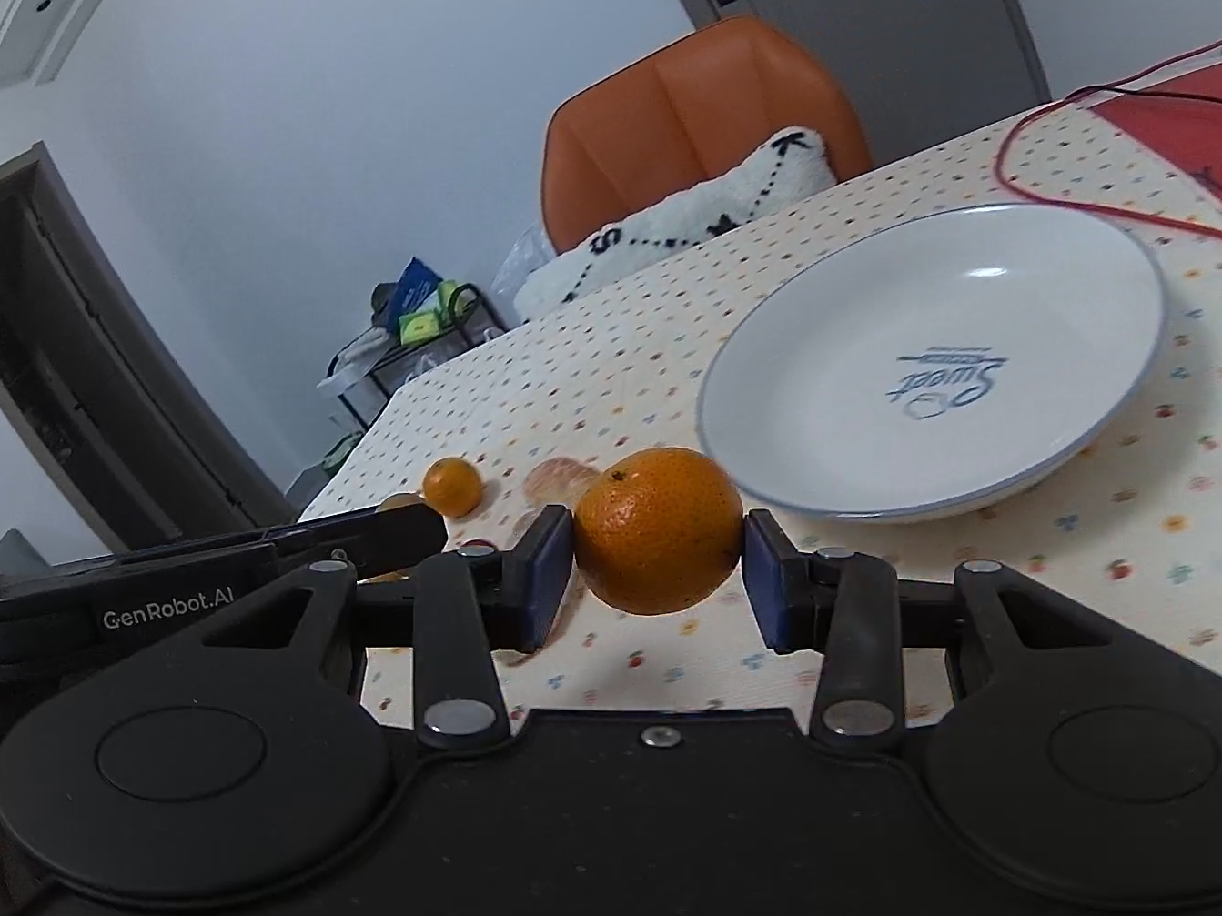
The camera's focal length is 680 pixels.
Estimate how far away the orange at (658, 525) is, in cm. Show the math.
Real size ≈ 3.4 cm
Opposite edges: (658, 448), (658, 613)
Size in pixels = 613 − 448 = 165 px
Depth = focal length × real size / size in pixels = 680 × 3.4 / 165 = 14.0 cm
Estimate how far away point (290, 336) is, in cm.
241.7
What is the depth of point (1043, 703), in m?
0.05
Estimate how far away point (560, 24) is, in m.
1.75
